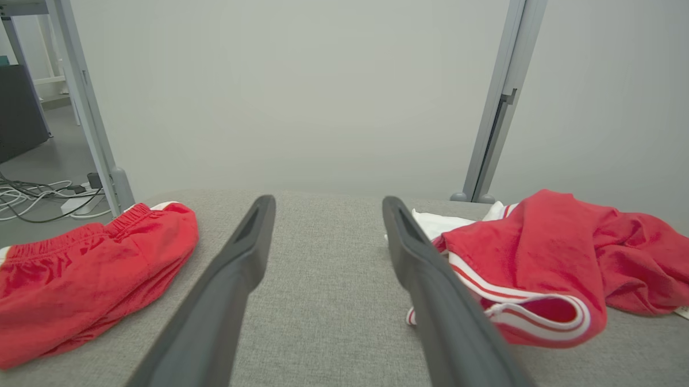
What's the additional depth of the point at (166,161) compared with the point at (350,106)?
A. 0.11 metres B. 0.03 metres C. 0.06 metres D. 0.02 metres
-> A. 0.11 metres
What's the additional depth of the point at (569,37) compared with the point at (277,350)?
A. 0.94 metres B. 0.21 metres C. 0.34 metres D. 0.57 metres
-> C. 0.34 metres
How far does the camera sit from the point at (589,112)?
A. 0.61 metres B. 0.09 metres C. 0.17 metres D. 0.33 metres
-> A. 0.61 metres
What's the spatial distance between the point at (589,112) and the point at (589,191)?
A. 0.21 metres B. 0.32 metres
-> A. 0.21 metres
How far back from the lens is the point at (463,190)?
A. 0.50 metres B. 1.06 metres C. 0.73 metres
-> C. 0.73 metres
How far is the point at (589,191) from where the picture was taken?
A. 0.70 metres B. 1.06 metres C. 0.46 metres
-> A. 0.70 metres
